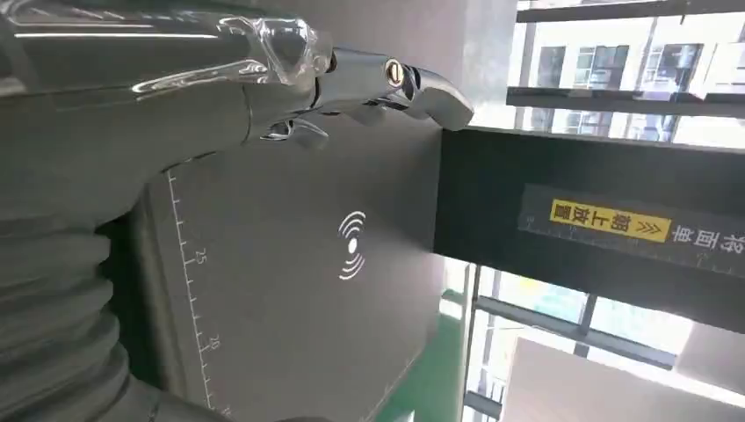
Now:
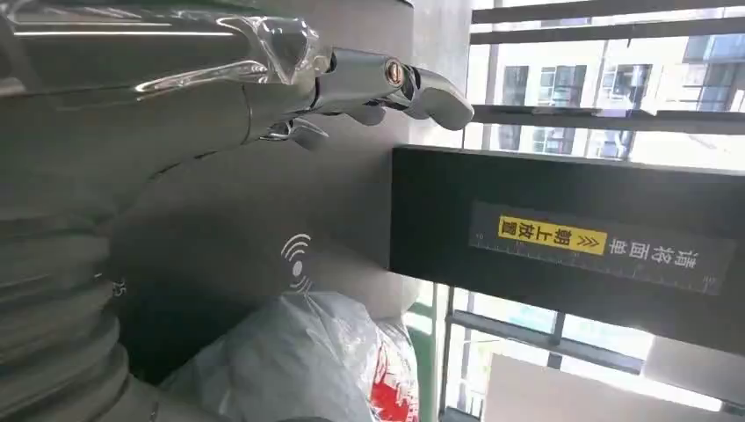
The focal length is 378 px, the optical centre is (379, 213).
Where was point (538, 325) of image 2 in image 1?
[564, 315]
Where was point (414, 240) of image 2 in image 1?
[460, 222]
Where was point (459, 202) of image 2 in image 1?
[510, 185]
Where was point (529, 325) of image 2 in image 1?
[555, 314]
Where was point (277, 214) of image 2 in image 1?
[335, 192]
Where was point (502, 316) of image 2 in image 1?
[527, 304]
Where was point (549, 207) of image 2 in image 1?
[607, 192]
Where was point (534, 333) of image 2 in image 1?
[561, 322]
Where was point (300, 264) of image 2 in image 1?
[355, 241]
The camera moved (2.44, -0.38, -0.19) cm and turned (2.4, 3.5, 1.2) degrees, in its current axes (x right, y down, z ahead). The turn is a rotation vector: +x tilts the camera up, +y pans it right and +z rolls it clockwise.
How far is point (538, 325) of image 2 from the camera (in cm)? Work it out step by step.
Same point in image 1: (564, 315)
Lens distortion: small
Corrected for the turn = (564, 315) rotated by (-2.4, -3.5, -1.2) degrees = (540, 325)
Parallax in x = 540 - 538 = 2 px, too small to triangulate
Depth ≈ 239.1 cm
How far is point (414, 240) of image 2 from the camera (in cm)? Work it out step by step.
Same point in image 1: (460, 222)
Lens distortion: small
Corrected for the turn = (460, 222) rotated by (-2.4, -3.5, -1.2) degrees = (437, 236)
Parallax in x = 437 - 414 = 23 px
Pixels from centre = 437 - 379 = 58 px
Depth = (focal length × move right - pixels from centre × move ahead) / parallax = (378 × 2.44 - 58 × (-0.19)) / 23 = (922.32 - (-11.02)) / 23 = 933.34 / 23 = 40.6 cm
